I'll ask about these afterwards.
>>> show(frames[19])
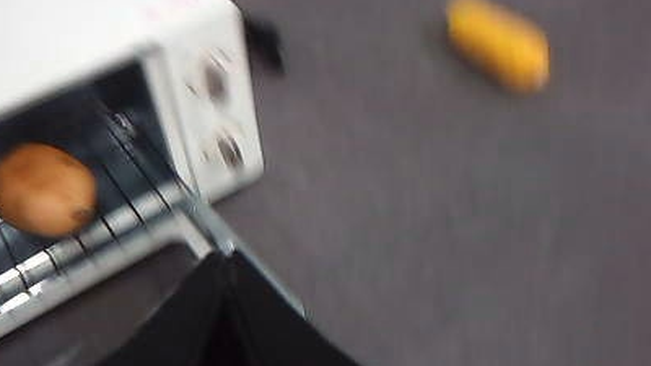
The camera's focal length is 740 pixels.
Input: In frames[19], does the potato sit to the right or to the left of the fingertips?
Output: left
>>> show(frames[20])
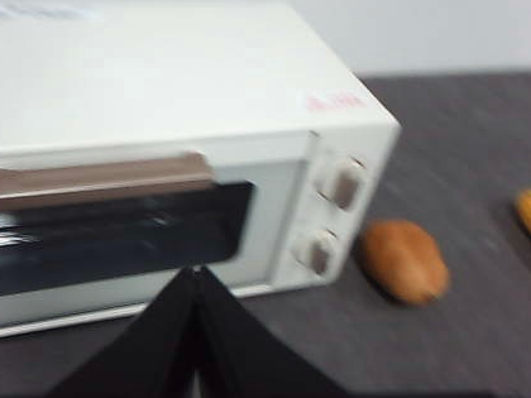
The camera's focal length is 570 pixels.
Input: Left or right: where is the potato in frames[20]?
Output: right
